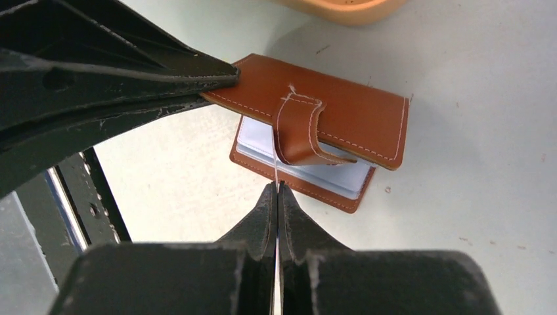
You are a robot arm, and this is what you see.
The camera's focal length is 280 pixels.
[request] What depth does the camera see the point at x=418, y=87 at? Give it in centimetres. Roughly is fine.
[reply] 18 cm.
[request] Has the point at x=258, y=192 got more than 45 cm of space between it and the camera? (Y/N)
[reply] N.
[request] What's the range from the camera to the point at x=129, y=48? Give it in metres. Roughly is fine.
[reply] 0.12 m.
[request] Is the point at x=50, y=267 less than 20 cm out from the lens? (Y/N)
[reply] N.
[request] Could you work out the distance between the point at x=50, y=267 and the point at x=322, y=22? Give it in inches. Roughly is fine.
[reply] 15 in.
